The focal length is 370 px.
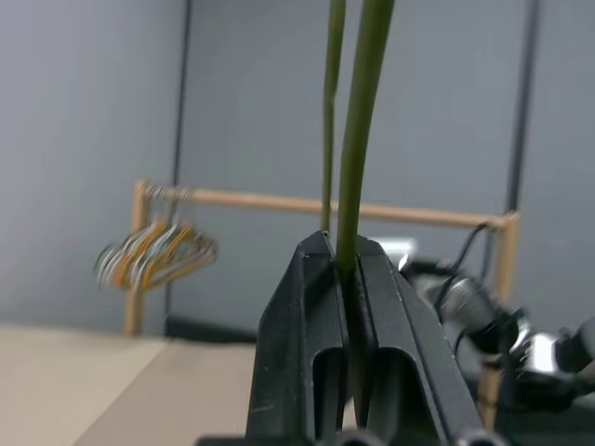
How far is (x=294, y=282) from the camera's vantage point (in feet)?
0.236

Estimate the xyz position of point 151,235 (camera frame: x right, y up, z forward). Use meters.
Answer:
(-0.290, -0.025, 0.712)

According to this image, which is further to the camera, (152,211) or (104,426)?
(152,211)

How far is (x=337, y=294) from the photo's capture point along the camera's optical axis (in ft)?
0.225

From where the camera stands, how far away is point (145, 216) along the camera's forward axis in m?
0.748

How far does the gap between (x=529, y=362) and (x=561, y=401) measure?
48mm

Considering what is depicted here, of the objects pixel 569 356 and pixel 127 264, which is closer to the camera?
pixel 569 356

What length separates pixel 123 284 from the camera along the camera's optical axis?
2.076ft

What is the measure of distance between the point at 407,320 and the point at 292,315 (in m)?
0.020

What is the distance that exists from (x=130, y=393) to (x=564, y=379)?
55.8 cm

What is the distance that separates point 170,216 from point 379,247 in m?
0.737

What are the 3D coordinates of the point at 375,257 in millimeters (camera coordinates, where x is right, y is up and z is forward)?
(16, -7, 77)

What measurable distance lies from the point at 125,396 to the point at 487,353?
1.611 ft

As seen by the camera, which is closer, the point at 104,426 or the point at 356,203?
the point at 356,203

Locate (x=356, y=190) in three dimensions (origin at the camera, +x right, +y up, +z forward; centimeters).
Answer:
(1.1, 0.7, 7.3)

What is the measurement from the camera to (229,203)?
758mm

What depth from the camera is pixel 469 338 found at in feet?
1.352

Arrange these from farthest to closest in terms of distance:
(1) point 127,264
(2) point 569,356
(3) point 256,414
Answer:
(1) point 127,264, (2) point 569,356, (3) point 256,414

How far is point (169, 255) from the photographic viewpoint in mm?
713

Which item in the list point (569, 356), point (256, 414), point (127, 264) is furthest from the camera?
point (127, 264)

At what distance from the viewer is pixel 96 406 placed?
0.494 m

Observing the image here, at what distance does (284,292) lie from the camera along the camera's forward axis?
71mm
